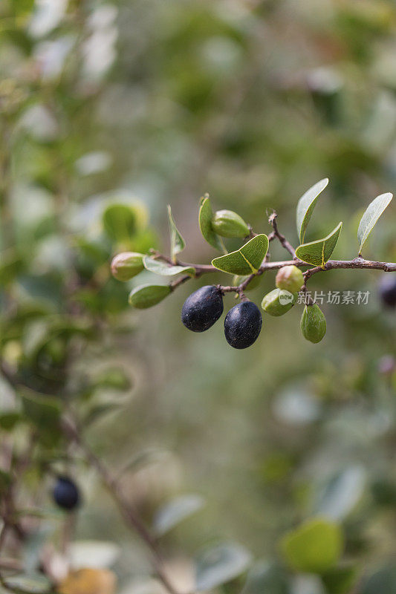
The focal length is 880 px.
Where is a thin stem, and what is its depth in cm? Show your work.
Pixel: (280, 235)
Endpoints: (270, 215), (293, 257)
Size in pixels = sqrt((293 - 270)^2 + (257 - 215)^2) = 48 px
Real size ≈ 1.3 cm
Distance = focal length * real size / size in pixels = 880 * 1.3 / 48 = 23.8 cm
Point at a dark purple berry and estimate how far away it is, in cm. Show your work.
Pixel: (202, 308)
Endpoints: (188, 328), (217, 287)
Size in pixels = sqrt((217 - 188)^2 + (328 - 287)^2) = 50 px
Real size ≈ 1.3 cm
Distance = focal length * real size / size in pixels = 880 * 1.3 / 50 = 22.9 cm
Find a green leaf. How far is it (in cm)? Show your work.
Pixel: (307, 206)
Endpoints: (299, 240), (324, 177)
Size in pixels = sqrt((324 - 299)^2 + (240 - 177)^2) = 68 px
Real size ≈ 1.8 cm
Distance = focal length * real size / size in pixels = 880 * 1.8 / 68 = 23.3 cm
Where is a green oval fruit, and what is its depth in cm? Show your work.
Pixel: (148, 295)
Endpoints: (128, 301), (171, 289)
Size in pixels = sqrt((171 - 128)^2 + (301 - 289)^2) = 45 px
Real size ≈ 1.2 cm
Distance = focal length * real size / size in pixels = 880 * 1.2 / 45 = 23.5 cm
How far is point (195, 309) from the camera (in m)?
0.233
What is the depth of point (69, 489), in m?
0.315
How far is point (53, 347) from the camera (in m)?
0.325
